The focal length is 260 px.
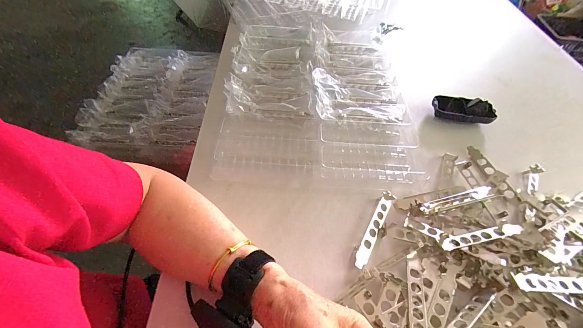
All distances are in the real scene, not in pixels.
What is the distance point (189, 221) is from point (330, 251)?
0.185 m

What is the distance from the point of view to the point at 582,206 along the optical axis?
1.335 ft

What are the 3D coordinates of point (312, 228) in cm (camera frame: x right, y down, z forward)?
(2.9, 9.2, 37.2)

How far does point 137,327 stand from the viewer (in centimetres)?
30.1

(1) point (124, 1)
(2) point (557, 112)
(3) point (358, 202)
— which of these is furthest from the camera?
(1) point (124, 1)

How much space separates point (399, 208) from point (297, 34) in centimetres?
43.6

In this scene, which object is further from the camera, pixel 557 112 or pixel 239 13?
pixel 239 13

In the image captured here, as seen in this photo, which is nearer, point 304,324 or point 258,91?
point 304,324

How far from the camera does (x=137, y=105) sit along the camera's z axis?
0.723 meters

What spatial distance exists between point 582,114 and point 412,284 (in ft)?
1.861

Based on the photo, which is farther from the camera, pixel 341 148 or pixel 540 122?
pixel 540 122

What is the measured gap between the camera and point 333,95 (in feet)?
1.592

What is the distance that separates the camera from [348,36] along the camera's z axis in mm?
605

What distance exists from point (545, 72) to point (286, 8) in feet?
2.173

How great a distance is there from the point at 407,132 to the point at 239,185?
31.5 centimetres

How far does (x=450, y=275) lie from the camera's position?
1.049ft

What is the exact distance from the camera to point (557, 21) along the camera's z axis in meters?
1.721

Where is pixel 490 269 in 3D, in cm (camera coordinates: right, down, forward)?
(25.3, 13.4, 33.1)

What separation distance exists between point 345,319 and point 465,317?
166mm

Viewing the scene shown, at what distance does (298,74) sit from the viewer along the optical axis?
51.9cm

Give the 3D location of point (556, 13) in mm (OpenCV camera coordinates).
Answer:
(1736, -985, 1711)

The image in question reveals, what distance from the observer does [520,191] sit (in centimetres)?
41.1

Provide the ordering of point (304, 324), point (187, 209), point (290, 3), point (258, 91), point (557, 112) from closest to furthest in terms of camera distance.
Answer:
point (304, 324) < point (187, 209) < point (258, 91) < point (557, 112) < point (290, 3)
